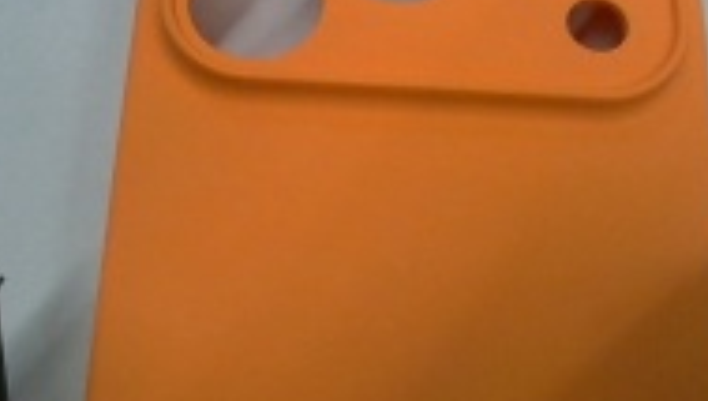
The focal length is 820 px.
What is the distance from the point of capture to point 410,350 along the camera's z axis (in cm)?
9.4

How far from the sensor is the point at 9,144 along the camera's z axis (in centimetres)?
11.1

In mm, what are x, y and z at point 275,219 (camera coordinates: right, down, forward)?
(-10, 2, 98)

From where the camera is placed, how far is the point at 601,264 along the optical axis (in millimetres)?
99

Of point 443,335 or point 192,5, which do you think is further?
point 192,5

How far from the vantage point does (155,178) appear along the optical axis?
9.8cm

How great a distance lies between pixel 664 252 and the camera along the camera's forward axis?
10.0 cm

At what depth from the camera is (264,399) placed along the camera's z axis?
0.091 metres

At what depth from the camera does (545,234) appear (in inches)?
3.92

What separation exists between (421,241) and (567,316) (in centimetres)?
1.9

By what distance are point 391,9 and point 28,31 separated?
5.3 centimetres

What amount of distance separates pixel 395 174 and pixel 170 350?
0.112ft

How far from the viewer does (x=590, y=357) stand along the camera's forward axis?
0.313 feet

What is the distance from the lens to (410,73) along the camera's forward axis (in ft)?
0.343

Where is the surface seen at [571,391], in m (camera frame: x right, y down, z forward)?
(0.025, 0.022, 0.094)

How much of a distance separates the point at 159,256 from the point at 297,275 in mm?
17

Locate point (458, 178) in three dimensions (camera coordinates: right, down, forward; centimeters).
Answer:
(1.3, -0.3, 10.1)

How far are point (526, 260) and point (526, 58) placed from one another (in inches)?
1.04

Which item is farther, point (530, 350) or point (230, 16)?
point (230, 16)

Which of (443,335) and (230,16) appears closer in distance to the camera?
(443,335)
